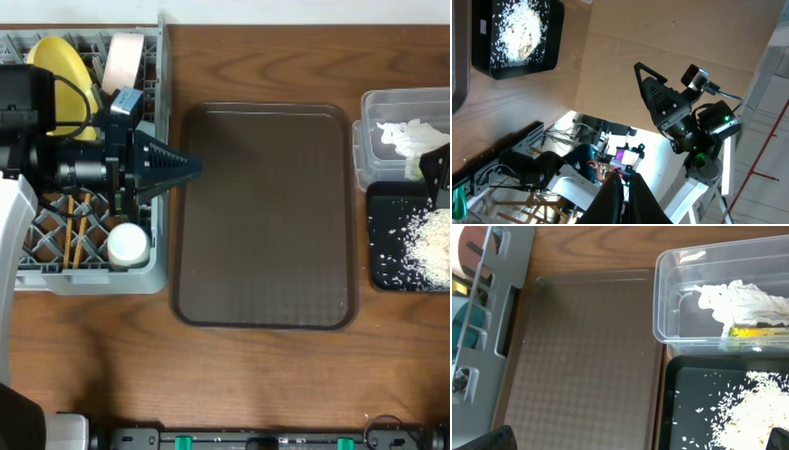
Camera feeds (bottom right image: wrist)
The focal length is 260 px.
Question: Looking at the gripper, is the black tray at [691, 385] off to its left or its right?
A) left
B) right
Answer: B) right

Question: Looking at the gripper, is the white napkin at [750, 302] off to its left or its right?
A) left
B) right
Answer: B) right

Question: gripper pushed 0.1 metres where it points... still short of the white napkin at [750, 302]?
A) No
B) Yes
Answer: B) Yes

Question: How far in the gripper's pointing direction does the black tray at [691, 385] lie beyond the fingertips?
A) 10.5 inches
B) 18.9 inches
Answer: A) 10.5 inches

